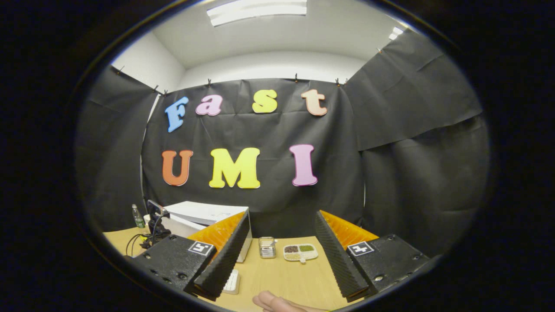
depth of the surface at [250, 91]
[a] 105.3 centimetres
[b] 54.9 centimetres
a
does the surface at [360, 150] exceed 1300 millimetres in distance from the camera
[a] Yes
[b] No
b
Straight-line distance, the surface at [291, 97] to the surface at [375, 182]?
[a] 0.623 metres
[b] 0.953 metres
b
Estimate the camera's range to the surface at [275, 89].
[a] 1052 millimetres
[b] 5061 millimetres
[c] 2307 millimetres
a
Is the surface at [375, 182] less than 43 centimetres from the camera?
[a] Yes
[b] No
b
